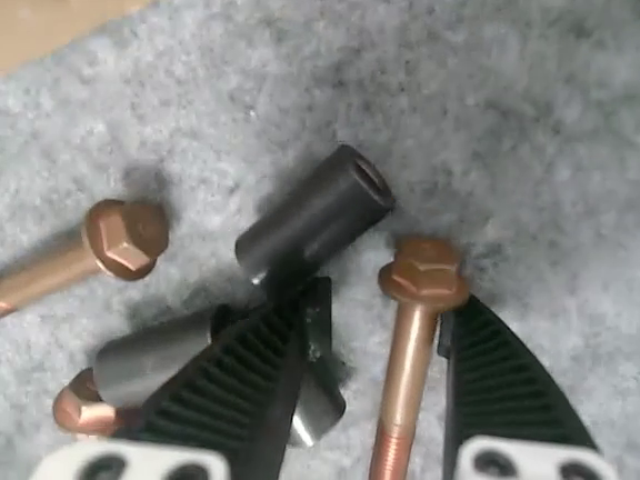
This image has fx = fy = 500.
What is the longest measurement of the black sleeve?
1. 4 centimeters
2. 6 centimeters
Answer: 1
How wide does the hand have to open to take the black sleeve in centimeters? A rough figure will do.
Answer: 2 centimeters
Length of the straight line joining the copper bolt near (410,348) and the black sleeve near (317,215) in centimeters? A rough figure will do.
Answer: 4 centimeters
